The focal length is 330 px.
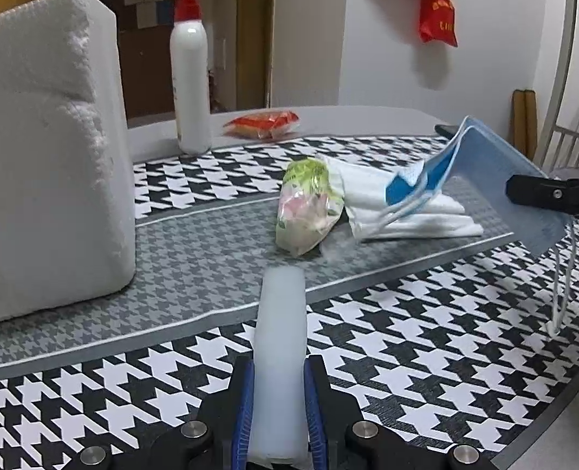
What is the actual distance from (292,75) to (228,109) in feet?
4.858

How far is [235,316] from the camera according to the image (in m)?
0.164

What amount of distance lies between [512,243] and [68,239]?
31.7cm

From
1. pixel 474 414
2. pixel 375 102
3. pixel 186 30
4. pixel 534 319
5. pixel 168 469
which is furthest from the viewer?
pixel 375 102

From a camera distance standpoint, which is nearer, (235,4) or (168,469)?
(168,469)

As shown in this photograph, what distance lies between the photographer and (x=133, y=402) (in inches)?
4.68

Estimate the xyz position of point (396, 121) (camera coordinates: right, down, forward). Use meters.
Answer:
(0.177, -0.194, 0.516)

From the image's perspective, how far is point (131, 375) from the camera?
0.427 feet

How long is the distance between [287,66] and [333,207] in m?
1.787

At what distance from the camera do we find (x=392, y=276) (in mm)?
196

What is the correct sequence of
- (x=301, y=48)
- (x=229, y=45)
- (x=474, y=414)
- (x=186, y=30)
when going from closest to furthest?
(x=474, y=414) < (x=186, y=30) < (x=301, y=48) < (x=229, y=45)

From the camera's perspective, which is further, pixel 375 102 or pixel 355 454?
pixel 375 102

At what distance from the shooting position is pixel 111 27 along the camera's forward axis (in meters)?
0.185

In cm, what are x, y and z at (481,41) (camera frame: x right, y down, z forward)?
(104.7, -110.6, 138.9)

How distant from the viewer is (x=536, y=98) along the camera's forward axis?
171.5 centimetres

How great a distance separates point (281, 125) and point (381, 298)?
259mm

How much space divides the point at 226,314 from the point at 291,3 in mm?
1879

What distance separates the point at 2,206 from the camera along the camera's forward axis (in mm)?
113

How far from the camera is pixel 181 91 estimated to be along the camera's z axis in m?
0.300

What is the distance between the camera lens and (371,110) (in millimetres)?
555

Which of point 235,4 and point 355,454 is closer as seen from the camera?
point 355,454

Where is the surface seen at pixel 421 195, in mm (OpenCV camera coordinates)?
(65, -21, 156)

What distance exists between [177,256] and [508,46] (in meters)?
2.229
